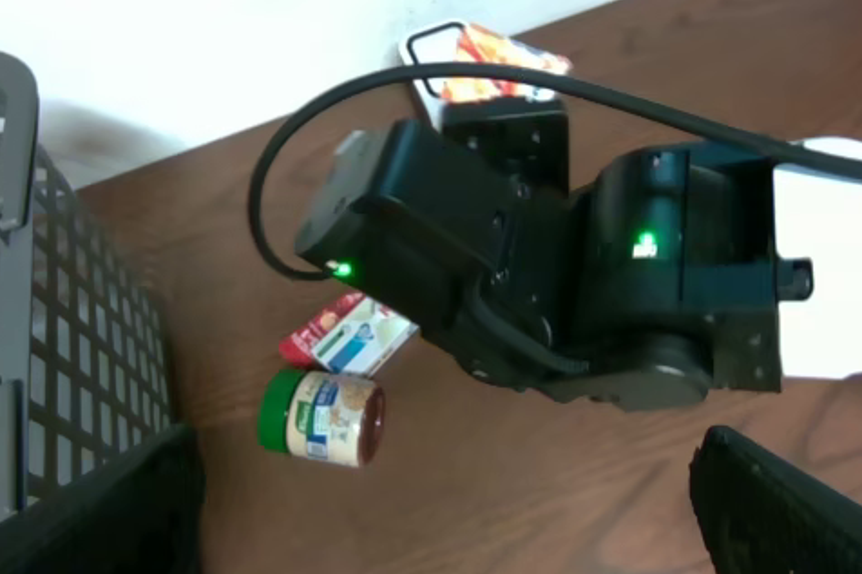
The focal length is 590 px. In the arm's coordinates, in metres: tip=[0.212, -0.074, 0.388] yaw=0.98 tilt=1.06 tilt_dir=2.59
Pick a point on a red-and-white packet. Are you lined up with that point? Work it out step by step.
Red-and-white packet: at (348, 334)
Spot straight below the gripper: below the image
Offset right in the image ≈ -0.110 m
Offset up in the image ≈ 0.210 m
Image right, in the arm's axes = (cos(yaw), sin(yaw)) = (cos(0.98), sin(0.98)) = (0.557, 0.830)
Image up, in the arm's axes = (-sin(yaw), cos(yaw)) = (-0.830, 0.557)
Move = offset right * image right + offset up * image up = -0.110 * (0.557, 0.830) + 0.210 * (-0.830, 0.557) = (-0.236, 0.026) m
Target = tip + move = (0.212, -0.074) + (-0.236, 0.026) = (-0.024, -0.048) m
Distance to move = sqrt((-0.236)^2 + 0.026^2) = 0.237 m
Lined up (within 0.02 m)? 0.237 >= 0.02, so no
